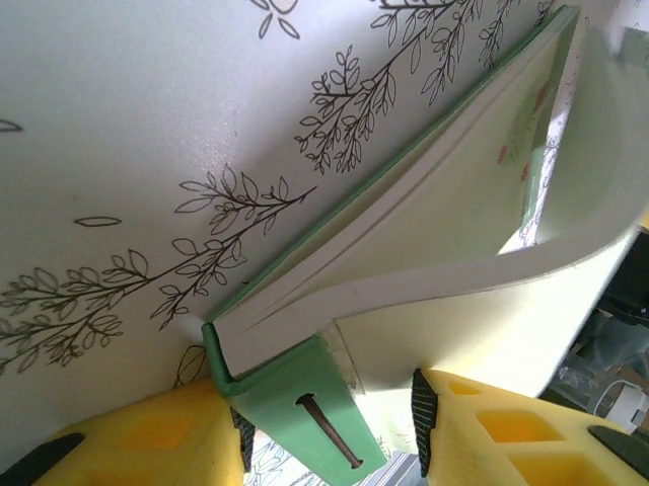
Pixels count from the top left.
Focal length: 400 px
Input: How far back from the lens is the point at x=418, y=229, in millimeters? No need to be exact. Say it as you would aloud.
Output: Ninety-nine millimetres
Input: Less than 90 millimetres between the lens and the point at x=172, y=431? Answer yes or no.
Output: Yes
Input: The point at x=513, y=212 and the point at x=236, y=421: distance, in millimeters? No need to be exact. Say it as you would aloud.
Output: One hundred twenty millimetres
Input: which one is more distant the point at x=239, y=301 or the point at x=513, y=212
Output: The point at x=513, y=212
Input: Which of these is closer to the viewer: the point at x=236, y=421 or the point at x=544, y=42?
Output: The point at x=236, y=421
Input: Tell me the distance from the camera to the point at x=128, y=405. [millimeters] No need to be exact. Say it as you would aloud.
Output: Seventy-three millimetres
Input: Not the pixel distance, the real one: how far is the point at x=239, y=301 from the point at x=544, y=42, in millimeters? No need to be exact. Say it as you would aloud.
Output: One hundred sixteen millimetres
